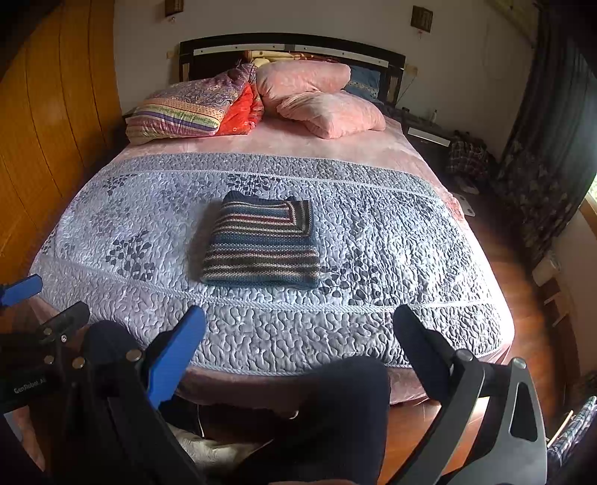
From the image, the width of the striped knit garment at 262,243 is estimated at 25cm.
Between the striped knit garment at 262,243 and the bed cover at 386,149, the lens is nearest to the striped knit garment.
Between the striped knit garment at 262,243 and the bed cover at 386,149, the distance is 98cm.
